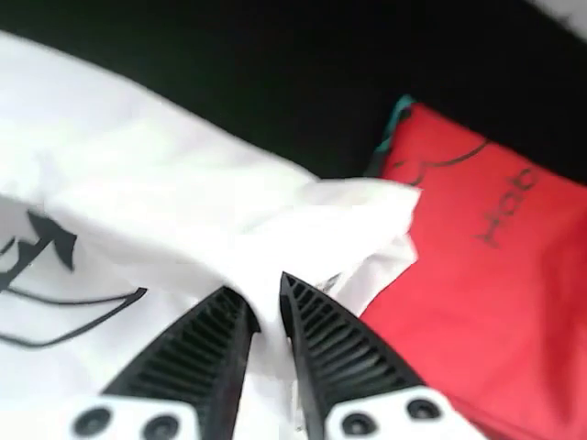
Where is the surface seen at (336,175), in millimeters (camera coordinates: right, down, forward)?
(28, -23, 250)

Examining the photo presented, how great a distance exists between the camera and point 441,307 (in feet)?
0.676

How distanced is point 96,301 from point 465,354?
17.8 centimetres

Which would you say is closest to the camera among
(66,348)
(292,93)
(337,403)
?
(337,403)

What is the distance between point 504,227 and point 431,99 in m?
0.097

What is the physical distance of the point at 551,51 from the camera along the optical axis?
31.0cm

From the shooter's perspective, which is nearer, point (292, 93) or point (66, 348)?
point (66, 348)

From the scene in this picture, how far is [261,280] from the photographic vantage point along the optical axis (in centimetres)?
12.8

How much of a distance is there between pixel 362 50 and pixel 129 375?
24.6cm

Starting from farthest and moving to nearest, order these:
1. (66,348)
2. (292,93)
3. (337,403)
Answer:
1. (292,93)
2. (66,348)
3. (337,403)

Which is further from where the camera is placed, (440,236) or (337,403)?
(440,236)

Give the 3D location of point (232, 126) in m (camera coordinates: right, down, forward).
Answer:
(-0.033, -0.051, 0.241)

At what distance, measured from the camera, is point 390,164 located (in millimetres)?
229

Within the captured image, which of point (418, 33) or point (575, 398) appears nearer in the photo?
point (575, 398)

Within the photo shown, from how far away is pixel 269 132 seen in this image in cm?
24.6

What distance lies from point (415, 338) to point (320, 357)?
0.116 m

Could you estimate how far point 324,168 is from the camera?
24.9cm

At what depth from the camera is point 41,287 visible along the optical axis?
200 millimetres

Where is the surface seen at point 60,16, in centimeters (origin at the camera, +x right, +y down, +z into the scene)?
(-12.6, -10.9, 23.0)

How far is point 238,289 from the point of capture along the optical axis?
12.2 cm

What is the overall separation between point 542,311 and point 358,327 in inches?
6.83

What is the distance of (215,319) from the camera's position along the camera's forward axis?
0.105 m
